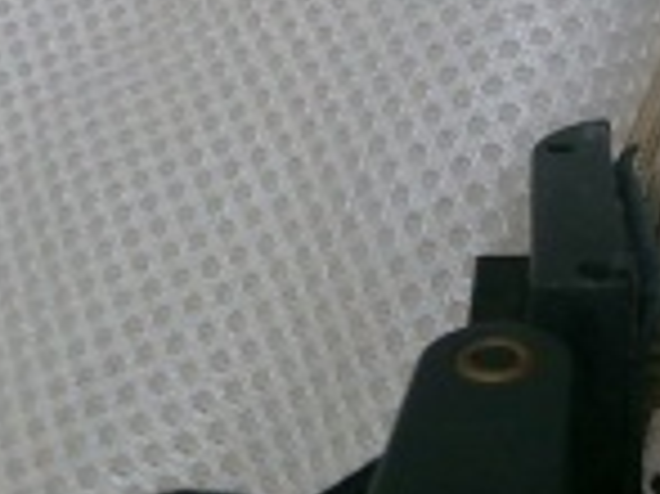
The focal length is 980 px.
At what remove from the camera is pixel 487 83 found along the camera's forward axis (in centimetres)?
13.2

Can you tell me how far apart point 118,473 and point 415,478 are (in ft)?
0.226

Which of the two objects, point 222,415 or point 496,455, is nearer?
point 496,455

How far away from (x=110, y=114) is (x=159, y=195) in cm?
1.6

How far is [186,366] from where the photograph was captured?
129 millimetres

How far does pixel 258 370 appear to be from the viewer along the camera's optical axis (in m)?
0.125

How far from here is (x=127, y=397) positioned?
0.427 ft

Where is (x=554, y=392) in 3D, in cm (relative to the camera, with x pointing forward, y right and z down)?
(6.9, 1.6, 1.0)

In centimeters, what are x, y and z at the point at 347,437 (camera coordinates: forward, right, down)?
(11.7, 0.3, 2.2)

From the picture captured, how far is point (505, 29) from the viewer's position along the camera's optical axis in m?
0.136

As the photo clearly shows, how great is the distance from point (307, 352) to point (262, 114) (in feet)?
0.115

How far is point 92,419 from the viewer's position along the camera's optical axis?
0.427ft

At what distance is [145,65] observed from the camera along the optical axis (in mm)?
150

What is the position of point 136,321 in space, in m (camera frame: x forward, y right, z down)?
(0.134, -0.023, 0.009)

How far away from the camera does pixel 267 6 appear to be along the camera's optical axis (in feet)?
0.498

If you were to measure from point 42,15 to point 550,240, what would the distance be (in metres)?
0.110

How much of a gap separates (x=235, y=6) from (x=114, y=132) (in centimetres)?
2.7

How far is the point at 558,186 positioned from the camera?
0.092m

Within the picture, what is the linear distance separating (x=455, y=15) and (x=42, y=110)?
0.197ft

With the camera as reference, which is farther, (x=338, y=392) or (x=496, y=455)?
(x=338, y=392)
